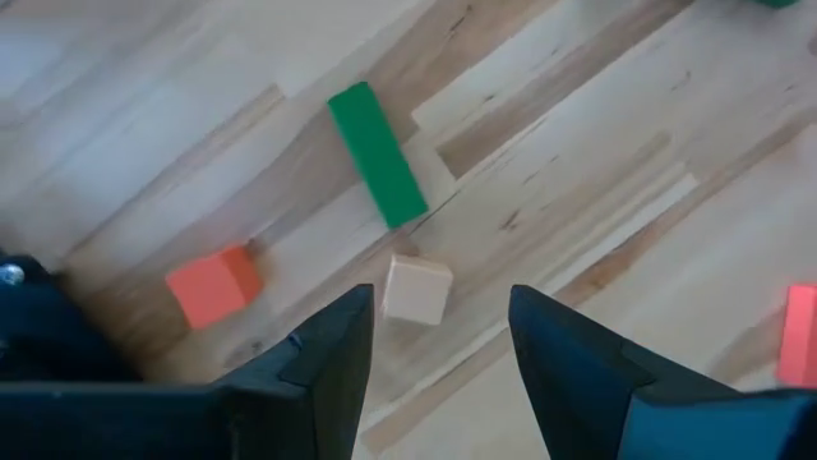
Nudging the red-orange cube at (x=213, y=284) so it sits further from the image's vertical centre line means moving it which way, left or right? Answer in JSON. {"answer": "left"}
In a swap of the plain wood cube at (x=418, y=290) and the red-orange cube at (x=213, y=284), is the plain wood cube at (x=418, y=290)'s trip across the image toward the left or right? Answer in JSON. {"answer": "left"}
